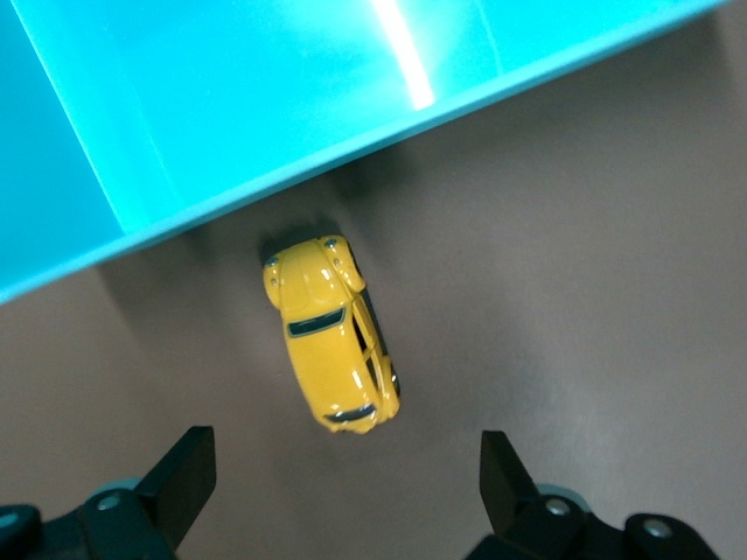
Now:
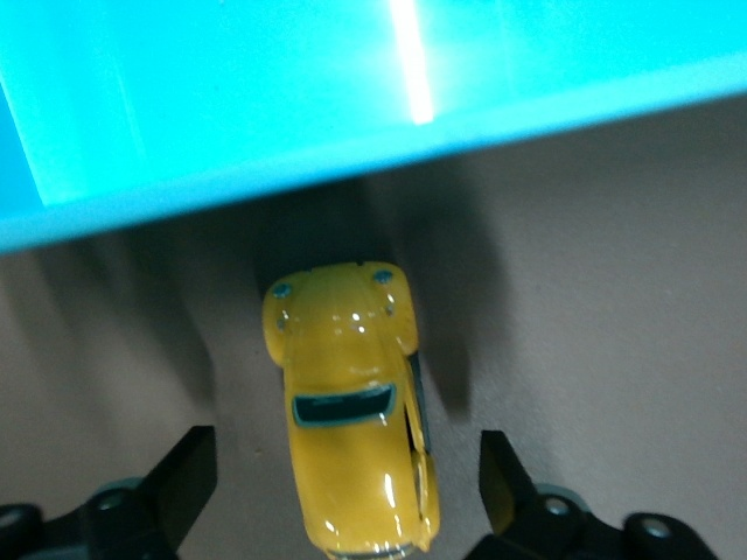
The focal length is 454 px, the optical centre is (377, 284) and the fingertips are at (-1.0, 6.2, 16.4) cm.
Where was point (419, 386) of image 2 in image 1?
[370, 311]
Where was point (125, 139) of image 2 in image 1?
[164, 181]
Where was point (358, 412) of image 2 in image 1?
[325, 324]
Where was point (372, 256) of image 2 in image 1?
[327, 232]
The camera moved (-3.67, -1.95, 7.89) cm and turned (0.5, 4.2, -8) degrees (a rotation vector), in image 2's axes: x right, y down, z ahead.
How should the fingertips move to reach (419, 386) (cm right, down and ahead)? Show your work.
Match in image 1: (370, 311)
Lens distortion: small
Corrected for the turn = (370, 311) rotated by (-0.5, -4.2, 8) degrees = (333, 312)
Disparity in x = 333 - 419 = -86 px
Pixels from centre = 333 - 377 = -44 px
Depth = (focal length * move right - pixels from centre * move ahead) / disparity = (454 * (-3.67) - (-44) * 7.89) / (-86) = (-1666.18 - (-347.16)) / (-86) = -1319.02 / (-86) = 15.3 cm
Right of the camera = (x - centre x) * depth / focal length = (419 - 377) * 15.3 / 454 = 1.4 cm
Down from the camera = (y - centre y) * depth / focal length = (386 - 284) * 15.3 / 454 = 3.4 cm
Offset = (right, down, depth) - fingertips = (1.4, 3.4, 15.3) - (-1.0, 6.2, 16.4) = (2.4, -2.8, -1.1) cm
Would the fingertips close on that exact spot? no
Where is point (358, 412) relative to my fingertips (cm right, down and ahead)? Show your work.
Match in image 1: (325, 324)
Lens distortion: small
Corrected for the turn = (325, 324) rotated by (-0.5, -4.2, 8) degrees = (286, 318)
Disparity in y = 318 - 412 = -94 px
Pixels from centre = 318 - 284 = 34 px
Depth = (focal length * move down - pixels from centre * move ahead) / disparity = (454 * (-1.95) - 34 * 7.89) / (-94) = (-885.3 - 268.26) / (-94) = -1153.56 / (-94) = 12.3 cm
Right of the camera = (x - centre x) * depth / focal length = (358 - 377) * 12.3 / 454 = -0.5 cm
Down from the camera = (y - centre y) * depth / focal length = (412 - 284) * 12.3 / 454 = 3.5 cm
Offset = (right, down, depth) - fingertips = (-0.5, 3.5, 12.3) - (-1.0, 6.2, 16.4) = (0.5, -2.7, -4.1) cm
Would the fingertips close on that exact spot? no
